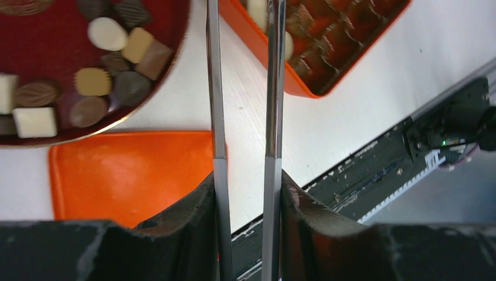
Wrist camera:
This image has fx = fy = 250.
After the wrist spins the camera 180 degrees about its viewing axis, where does the white square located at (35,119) appear, left or right? -> Right
If a crop mistakenly cut the white square out of the photo, which half was kept, left or right? -> Right
Counting pixel columns from the left edge, does the red plate located at (47,48) come after the middle column? -> No
